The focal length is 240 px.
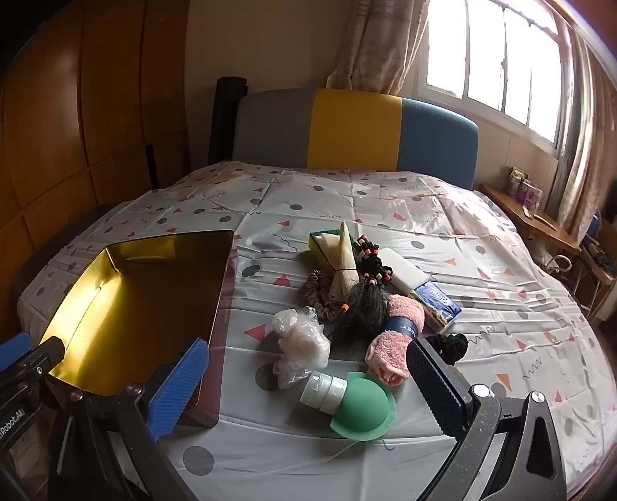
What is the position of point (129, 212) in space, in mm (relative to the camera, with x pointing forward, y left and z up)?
(560, 542, 172)

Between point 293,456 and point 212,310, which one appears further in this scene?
point 212,310

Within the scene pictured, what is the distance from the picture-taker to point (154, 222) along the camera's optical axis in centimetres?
49.5

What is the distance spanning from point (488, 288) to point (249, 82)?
4.641 feet

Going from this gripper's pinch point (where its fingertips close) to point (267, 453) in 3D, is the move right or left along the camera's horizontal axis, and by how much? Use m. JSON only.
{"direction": "left", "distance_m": 0.036}

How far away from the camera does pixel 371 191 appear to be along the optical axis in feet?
2.255

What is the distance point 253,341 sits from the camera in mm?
258

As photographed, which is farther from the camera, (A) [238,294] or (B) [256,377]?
(A) [238,294]

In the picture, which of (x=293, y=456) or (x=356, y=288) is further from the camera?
(x=356, y=288)

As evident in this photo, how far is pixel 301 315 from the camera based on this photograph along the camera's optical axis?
238 millimetres

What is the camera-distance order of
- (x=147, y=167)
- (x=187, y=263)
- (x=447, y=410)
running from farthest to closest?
(x=147, y=167) > (x=187, y=263) > (x=447, y=410)

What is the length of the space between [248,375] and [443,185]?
2.480 ft

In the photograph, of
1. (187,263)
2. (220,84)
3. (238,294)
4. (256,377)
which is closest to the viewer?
(256,377)

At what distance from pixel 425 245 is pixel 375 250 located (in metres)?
0.202

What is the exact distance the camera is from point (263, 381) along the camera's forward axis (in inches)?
8.67

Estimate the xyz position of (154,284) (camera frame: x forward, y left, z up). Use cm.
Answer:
(32.4, 24.4, -2.4)

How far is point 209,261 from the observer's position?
14.56 inches

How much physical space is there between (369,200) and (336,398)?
0.558 m

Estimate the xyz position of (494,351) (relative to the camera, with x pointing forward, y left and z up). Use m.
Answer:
(0.249, -0.272, -0.120)

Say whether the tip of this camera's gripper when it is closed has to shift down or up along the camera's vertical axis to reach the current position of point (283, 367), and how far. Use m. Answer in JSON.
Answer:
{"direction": "down", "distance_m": 0.060}

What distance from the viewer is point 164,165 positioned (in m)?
1.113

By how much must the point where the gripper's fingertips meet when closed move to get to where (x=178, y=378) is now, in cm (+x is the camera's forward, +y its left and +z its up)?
(-5.1, 5.3, -0.7)

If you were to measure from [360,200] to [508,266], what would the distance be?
433mm

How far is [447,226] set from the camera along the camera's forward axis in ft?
1.676

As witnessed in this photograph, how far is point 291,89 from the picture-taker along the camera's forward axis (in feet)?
2.803

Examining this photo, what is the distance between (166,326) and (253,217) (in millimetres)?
304

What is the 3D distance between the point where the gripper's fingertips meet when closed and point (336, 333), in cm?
13.3
